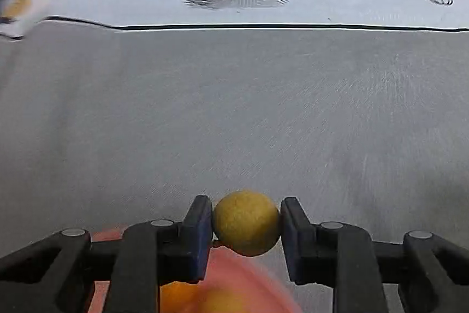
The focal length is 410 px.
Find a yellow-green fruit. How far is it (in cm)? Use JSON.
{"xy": [245, 217], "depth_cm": 12.9}
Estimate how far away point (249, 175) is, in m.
0.291
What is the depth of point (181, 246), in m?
0.101
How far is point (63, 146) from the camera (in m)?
0.295
